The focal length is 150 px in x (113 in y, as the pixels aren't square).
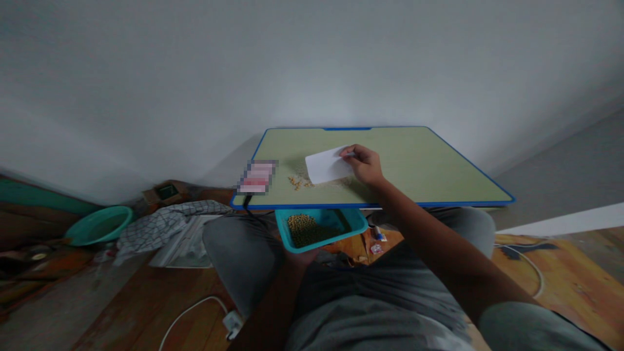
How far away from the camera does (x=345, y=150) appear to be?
33.7 centimetres

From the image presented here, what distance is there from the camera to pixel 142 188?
987 mm

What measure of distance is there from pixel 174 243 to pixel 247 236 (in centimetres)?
67.9

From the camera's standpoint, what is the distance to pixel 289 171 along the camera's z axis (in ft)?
1.359

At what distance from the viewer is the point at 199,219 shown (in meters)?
0.868

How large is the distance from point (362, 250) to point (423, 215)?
0.742 metres

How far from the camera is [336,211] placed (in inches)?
17.97

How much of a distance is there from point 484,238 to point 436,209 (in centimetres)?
12.5

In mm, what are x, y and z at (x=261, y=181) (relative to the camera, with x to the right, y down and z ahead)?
(-135, 17, 366)

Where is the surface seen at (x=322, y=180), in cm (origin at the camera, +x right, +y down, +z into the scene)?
(0.9, 1.5, 37.6)

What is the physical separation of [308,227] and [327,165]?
0.226 meters

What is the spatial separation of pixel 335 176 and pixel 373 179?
0.327 ft

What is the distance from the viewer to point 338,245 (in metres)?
0.884

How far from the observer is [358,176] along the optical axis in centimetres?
31.4

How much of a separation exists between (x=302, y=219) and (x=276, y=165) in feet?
0.705

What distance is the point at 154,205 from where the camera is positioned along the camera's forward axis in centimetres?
93.9

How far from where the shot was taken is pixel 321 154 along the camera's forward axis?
14.19 inches

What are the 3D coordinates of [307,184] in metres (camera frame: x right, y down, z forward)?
(-0.026, 0.025, 0.376)
